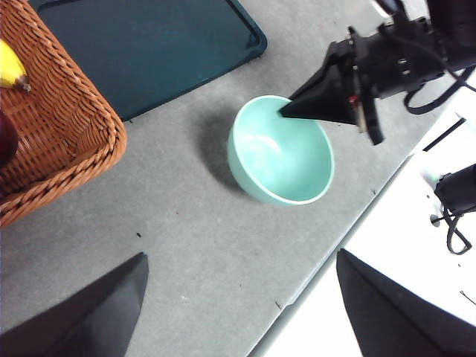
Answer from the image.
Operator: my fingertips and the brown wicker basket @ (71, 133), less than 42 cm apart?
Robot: yep
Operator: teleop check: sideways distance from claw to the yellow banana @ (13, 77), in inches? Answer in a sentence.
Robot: Lining my fingers up with the yellow banana @ (13, 77) takes a sideways move of 7.6 in left.
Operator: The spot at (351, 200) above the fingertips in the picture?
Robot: Yep.
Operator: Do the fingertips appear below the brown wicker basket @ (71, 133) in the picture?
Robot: Yep.
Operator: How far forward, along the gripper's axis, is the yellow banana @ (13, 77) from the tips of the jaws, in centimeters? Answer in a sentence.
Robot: Counting only the direction the gripper points, the yellow banana @ (13, 77) is ahead of the jaw tips by 18.9 cm.
